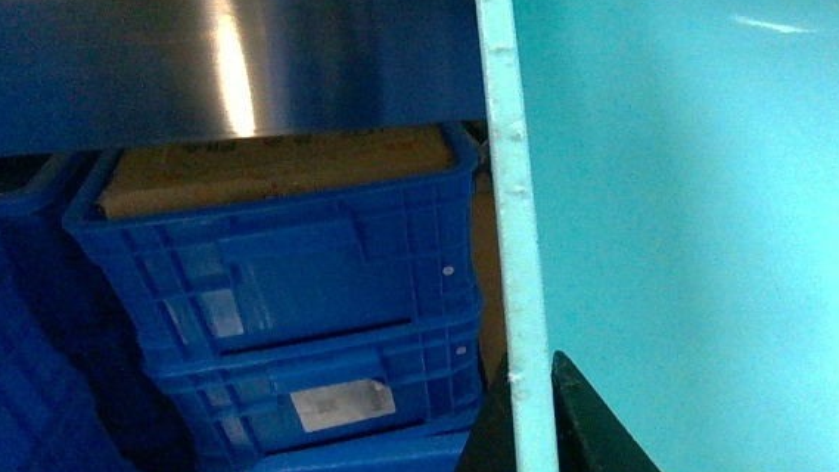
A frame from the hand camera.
> The length of the paper label is what in centimetres? A rough figure will do. Answer in JSON.
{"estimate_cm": 9}
> Compute the depth of the paper label in camera coordinates. I need it in centimetres. A rough figure will do. Answer in JSON.
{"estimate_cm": 60}
